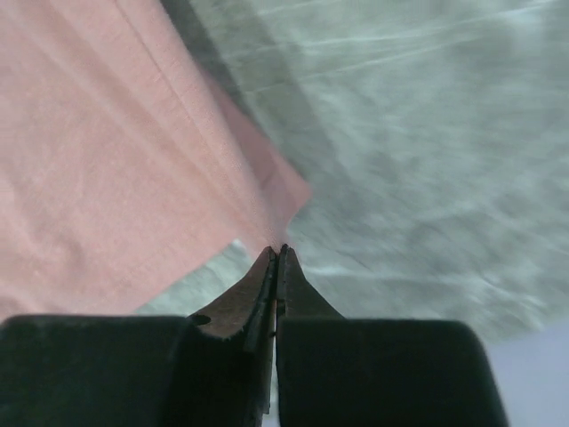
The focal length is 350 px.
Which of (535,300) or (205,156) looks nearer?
(205,156)

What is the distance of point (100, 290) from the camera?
0.790ft

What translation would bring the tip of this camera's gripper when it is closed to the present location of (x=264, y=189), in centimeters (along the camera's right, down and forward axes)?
(-1.0, -3.1, 4.9)

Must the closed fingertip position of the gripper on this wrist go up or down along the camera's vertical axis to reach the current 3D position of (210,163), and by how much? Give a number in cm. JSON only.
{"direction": "up", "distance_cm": 4.4}

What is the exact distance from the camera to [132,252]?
22.6 cm

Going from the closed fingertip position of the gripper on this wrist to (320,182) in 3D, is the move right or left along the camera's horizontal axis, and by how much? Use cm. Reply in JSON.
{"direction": "right", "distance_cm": 2.2}

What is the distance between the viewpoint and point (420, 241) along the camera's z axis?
0.769ft

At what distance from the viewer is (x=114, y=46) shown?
157mm

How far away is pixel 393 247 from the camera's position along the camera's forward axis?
236mm

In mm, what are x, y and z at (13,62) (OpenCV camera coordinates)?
(-129, -69, 161)

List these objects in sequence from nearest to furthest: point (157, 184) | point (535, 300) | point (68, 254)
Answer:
1. point (157, 184)
2. point (68, 254)
3. point (535, 300)

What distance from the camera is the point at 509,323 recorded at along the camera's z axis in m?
0.289

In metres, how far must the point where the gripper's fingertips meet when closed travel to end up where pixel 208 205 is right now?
0.076

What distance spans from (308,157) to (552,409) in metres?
0.283

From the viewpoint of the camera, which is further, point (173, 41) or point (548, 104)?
point (548, 104)

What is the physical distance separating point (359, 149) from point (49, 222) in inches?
7.47

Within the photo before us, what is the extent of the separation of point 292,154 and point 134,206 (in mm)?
99

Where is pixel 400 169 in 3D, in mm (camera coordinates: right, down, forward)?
(63, -25, 203)

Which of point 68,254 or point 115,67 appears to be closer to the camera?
point 115,67

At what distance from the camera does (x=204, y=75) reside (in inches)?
6.64

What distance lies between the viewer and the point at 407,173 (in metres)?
0.205

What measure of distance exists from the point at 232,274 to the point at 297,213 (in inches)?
2.62

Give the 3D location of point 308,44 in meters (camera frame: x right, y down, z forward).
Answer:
(0.008, -0.079, 0.163)

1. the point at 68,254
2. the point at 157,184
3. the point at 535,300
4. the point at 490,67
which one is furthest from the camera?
the point at 535,300

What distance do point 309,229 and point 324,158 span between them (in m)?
0.050

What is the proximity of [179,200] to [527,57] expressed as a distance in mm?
199

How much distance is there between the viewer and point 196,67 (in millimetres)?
160
